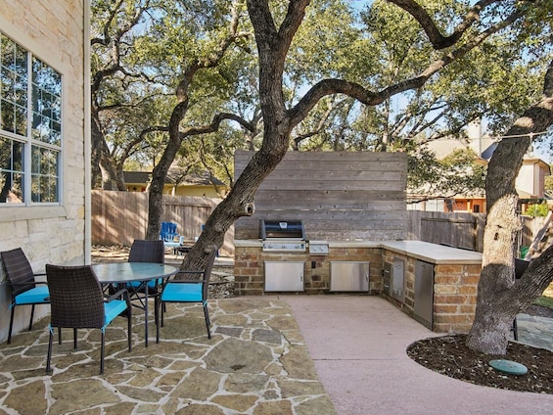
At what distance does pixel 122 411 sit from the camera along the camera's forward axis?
2.59 metres

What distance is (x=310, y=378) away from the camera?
3206mm

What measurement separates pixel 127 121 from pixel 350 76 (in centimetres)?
721

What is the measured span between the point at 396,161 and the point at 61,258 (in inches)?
198

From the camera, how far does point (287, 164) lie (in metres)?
6.33

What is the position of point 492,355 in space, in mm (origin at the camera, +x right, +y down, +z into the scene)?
(2008, 1378, 3758)

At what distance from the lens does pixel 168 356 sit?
3.54 metres

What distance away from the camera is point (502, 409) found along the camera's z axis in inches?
111

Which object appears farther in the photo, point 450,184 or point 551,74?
point 450,184

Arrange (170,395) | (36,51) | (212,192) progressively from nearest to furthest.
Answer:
1. (170,395)
2. (36,51)
3. (212,192)

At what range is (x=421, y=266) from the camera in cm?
474

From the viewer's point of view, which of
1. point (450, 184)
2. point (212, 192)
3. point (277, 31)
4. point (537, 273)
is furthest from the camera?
point (212, 192)

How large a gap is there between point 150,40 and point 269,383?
7552mm

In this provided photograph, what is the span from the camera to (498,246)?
13.4ft

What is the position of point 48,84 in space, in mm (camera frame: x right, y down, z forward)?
(-2640, -1421, 4576)

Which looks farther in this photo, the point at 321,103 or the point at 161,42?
the point at 321,103

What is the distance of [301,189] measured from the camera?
6.34m

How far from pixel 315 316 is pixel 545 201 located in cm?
873

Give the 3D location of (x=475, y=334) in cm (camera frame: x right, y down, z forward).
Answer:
(190, 121, 387)

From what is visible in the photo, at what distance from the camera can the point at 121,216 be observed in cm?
1232

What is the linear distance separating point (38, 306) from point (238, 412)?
3211mm

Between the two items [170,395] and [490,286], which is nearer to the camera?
[170,395]

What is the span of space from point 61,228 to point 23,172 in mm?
956
